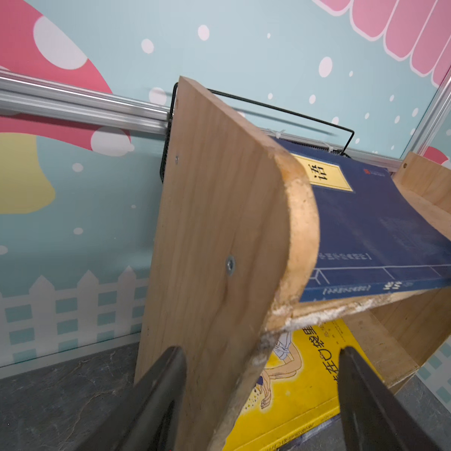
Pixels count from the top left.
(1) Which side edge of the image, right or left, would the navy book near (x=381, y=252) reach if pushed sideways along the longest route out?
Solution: Left.
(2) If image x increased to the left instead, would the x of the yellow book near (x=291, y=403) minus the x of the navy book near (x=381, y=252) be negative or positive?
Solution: Positive.
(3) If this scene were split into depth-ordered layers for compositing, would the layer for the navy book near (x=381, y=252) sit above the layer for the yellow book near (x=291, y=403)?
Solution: Yes.
